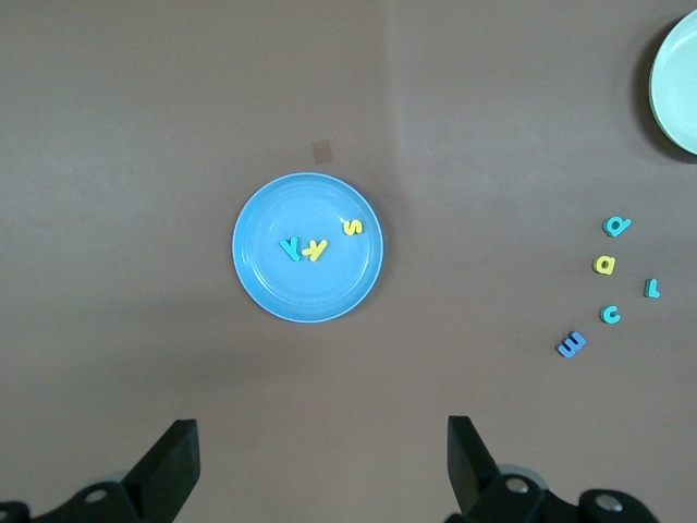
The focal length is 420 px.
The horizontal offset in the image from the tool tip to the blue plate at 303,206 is 5.6 cm to the left.
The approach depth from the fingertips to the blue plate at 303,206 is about 41.3 cm.
